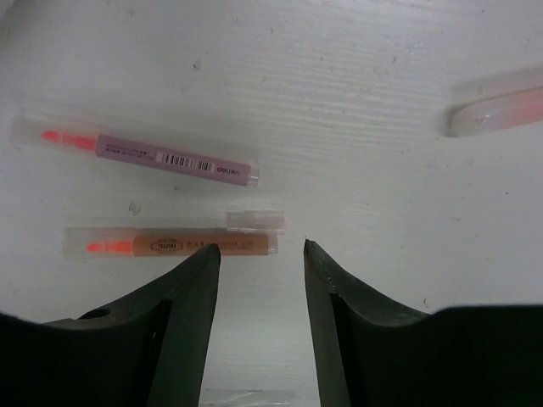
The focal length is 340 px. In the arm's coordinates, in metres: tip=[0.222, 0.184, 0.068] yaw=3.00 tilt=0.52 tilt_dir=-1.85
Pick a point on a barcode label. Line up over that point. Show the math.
Barcode label: at (166, 158)
Where the gripper would land: (258, 212)
Error right in the image ≈ -0.046 m
Error up in the image ≈ 0.033 m
Image right, in the arm's axes = (cos(yaw), sin(yaw)) = (cos(3.00), sin(3.00)) = (-0.990, 0.141)
Image up, in the arm's axes = (-sin(yaw), cos(yaw)) = (-0.141, -0.990)
Move = error right * image right + error up * image up = -0.046 * (-0.990, 0.141) + 0.033 * (-0.141, -0.990) = (0.041, -0.039) m
New position = tip + move = (0.222, 0.184) + (0.041, -0.039) = (0.263, 0.145) m
Distance to move = sqrt(0.041^2 + (-0.039)^2) = 0.057 m
Lined up to begin with (within 0.02 m)? 0.057 >= 0.02, so no
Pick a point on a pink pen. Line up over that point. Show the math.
Pink pen: at (44, 133)
Where the gripper would land: (258, 212)
Error right in the image ≈ -0.104 m
Error up in the image ≈ 0.048 m
Image right, in the arm's axes = (cos(yaw), sin(yaw)) = (cos(3.00), sin(3.00)) = (-0.990, 0.141)
Image up, in the arm's axes = (-sin(yaw), cos(yaw)) = (-0.141, -0.990)
Move = error right * image right + error up * image up = -0.104 * (-0.990, 0.141) + 0.048 * (-0.141, -0.990) = (0.096, -0.062) m
New position = tip + move = (0.222, 0.184) + (0.096, -0.062) = (0.318, 0.122) m
Distance to move = sqrt(0.096^2 + (-0.062)^2) = 0.114 m
Lined up to begin with (within 0.02 m)? 0.114 >= 0.02, so no
